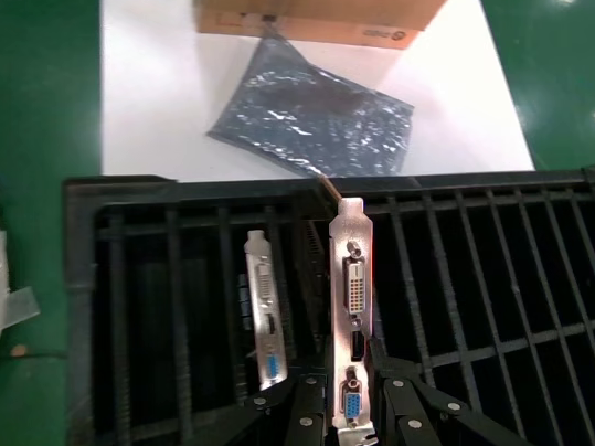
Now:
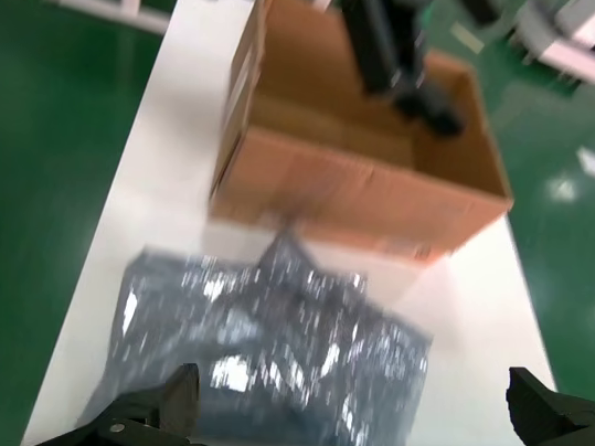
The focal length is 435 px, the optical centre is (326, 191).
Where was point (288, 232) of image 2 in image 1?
[271, 34]
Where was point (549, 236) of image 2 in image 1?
[538, 34]
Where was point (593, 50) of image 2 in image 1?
out of view
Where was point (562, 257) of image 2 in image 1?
[552, 53]
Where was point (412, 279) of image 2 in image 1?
[391, 64]
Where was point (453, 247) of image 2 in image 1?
[425, 24]
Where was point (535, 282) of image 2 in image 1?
[525, 80]
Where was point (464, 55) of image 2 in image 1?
out of view
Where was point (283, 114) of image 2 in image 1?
out of view
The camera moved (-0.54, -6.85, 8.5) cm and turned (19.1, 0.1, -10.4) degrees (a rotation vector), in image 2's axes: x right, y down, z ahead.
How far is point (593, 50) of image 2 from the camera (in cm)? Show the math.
Same point in image 1: out of view, so can't triangulate
Depth ≈ 287.9 cm
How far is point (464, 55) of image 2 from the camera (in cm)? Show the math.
Same point in image 1: out of view, so can't triangulate
Depth ≈ 266.2 cm
